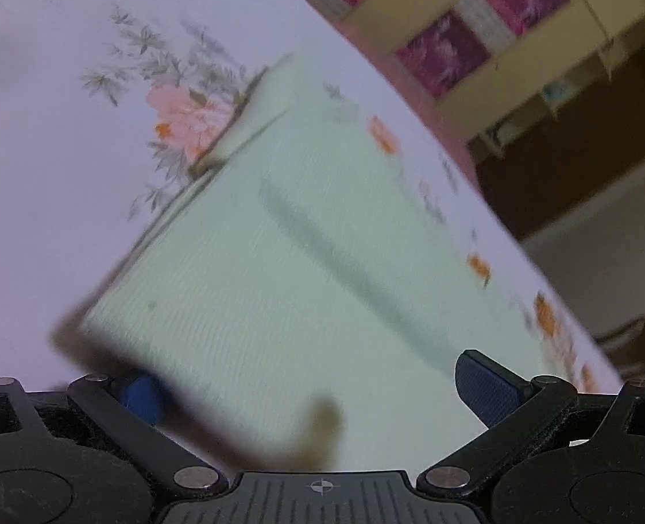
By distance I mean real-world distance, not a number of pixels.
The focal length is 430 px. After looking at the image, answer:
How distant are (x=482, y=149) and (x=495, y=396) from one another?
10.612 feet

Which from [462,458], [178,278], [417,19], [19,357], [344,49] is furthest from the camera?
[417,19]

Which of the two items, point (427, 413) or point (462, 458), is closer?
point (462, 458)

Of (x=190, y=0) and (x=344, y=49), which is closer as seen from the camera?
(x=190, y=0)

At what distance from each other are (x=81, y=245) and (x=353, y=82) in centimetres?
37.2

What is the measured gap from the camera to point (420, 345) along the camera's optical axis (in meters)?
0.249

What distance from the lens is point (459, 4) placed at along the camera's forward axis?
83.90 inches

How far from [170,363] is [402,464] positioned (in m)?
0.125

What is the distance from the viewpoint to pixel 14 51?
0.146 meters

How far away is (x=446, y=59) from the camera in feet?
7.749

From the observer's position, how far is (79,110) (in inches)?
6.48

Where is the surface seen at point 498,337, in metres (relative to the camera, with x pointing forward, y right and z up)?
(0.355, 0.154, -0.067)

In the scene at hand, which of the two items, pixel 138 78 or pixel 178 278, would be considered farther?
pixel 138 78

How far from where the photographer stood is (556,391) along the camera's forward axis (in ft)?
0.294

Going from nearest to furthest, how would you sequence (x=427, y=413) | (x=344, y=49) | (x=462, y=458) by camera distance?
1. (x=462, y=458)
2. (x=427, y=413)
3. (x=344, y=49)

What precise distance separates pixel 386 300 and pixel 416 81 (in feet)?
8.443

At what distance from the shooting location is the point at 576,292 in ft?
9.428

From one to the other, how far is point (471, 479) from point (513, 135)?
11.260 ft

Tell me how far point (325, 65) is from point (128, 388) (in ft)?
1.267

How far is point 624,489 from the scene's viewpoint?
49mm

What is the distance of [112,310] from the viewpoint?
12.3 cm

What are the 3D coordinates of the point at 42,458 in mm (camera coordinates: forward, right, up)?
(57, -48, -34)

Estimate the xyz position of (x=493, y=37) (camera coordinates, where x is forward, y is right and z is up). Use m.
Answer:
(2.203, 1.027, 1.351)
